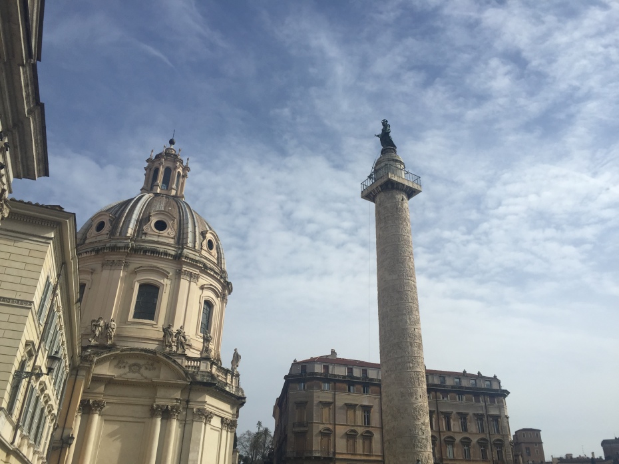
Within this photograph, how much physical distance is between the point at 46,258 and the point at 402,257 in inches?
860

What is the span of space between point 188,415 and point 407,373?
12620 mm

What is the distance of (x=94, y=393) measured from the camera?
1126 inches

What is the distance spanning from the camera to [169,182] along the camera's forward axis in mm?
43125

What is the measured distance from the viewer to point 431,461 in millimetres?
27547

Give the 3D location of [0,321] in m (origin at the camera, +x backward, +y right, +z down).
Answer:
(-13.42, -7.97, 2.32)

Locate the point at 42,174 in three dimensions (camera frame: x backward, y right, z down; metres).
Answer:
(-11.98, -6.15, -1.33)

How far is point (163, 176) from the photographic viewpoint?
1699 inches

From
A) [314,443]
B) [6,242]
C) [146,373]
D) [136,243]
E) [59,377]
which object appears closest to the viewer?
[6,242]

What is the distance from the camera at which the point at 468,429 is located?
5184 cm

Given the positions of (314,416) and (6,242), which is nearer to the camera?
(6,242)

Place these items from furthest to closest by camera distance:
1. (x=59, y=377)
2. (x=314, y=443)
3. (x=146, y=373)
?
(x=314, y=443)
(x=146, y=373)
(x=59, y=377)

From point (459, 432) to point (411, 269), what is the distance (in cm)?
2735

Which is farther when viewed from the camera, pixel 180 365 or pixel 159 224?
pixel 159 224

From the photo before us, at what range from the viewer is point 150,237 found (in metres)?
36.0

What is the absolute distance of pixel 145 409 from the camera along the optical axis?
2928cm

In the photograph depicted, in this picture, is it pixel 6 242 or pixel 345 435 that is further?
pixel 345 435

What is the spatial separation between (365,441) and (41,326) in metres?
38.6

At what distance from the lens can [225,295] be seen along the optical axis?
129 ft

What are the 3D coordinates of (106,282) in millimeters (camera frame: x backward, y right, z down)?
(-33625, -13138, 3268)

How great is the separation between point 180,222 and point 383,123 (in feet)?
56.7

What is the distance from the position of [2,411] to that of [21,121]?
729cm

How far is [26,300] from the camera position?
13.8 meters
